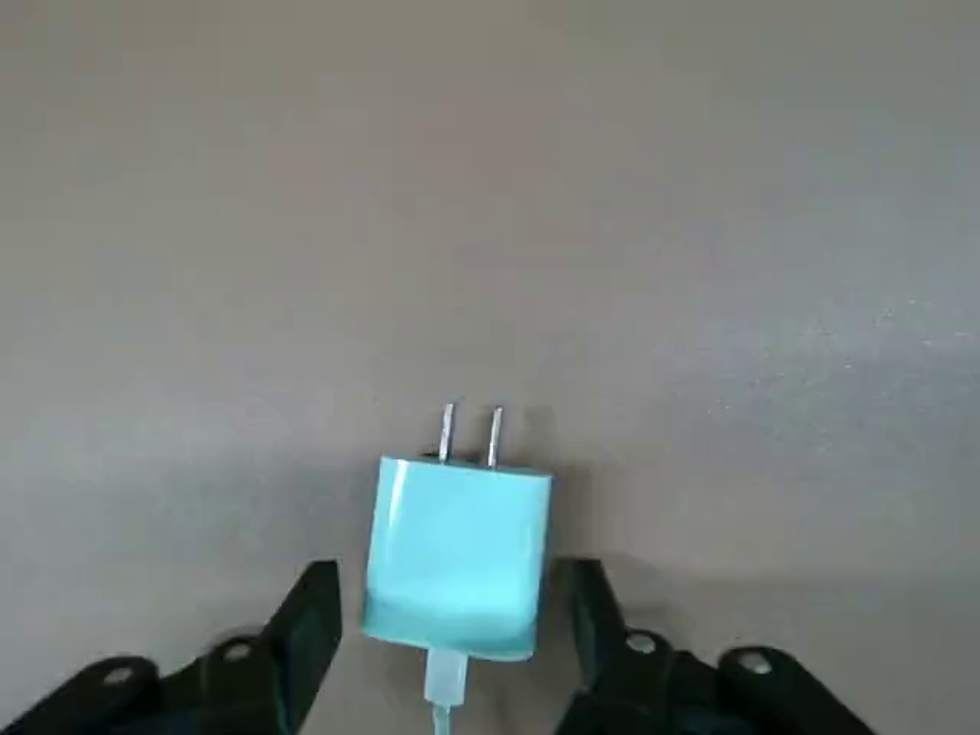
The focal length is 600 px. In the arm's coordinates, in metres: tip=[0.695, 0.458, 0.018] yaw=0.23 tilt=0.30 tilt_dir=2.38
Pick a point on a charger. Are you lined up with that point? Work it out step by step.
Charger: pixel (457, 561)
Where the gripper would land: (459, 577)
Offset right in the picture ≈ 0.004 m
Offset up in the picture ≈ 0.007 m
Picture right, in the arm's axes = (cos(yaw), sin(yaw)) = (cos(0.23), sin(0.23)) = (0.974, 0.228)
Picture up, in the arm's axes = (-sin(yaw), cos(yaw)) = (-0.228, 0.974)
Move = offset right × picture right + offset up × picture up = 0.004 × (0.974, 0.228) + 0.007 × (-0.228, 0.974) = (0.002, 0.008) m
New position = tip + move = (0.695, 0.458) + (0.002, 0.008) = (0.697, 0.466) m
Distance to move = √(0.002² + 0.008²) = 0.008 m
Lined up (within 0.02 m)? 0.008 < 0.02, so yes
